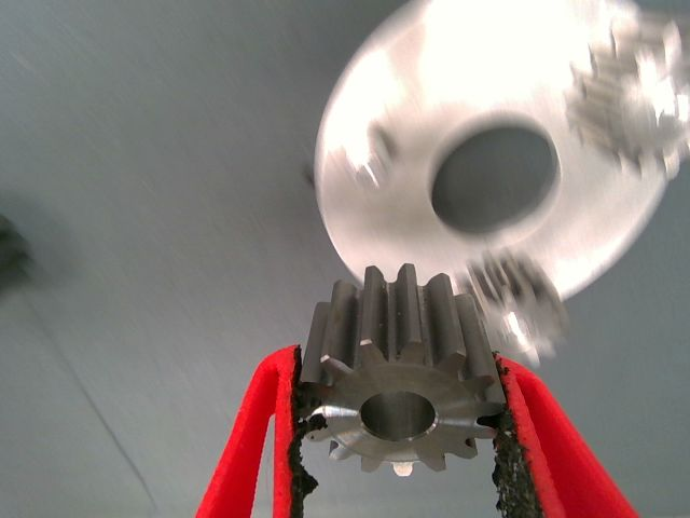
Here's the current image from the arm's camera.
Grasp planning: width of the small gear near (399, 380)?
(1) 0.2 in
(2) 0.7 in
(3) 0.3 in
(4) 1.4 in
4
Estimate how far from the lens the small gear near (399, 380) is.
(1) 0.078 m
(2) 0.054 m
1
